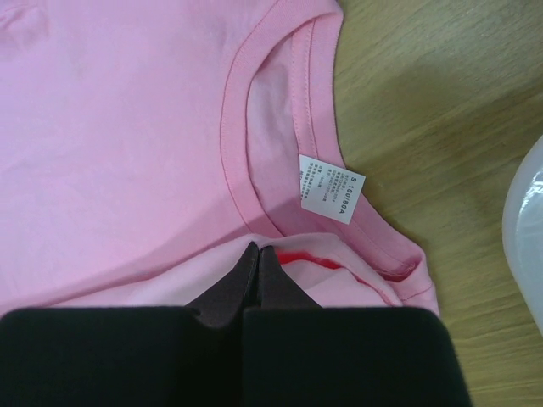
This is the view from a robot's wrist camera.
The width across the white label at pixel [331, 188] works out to 3.8 centimeters.
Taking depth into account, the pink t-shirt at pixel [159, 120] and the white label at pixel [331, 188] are 13.3 centimeters apart.
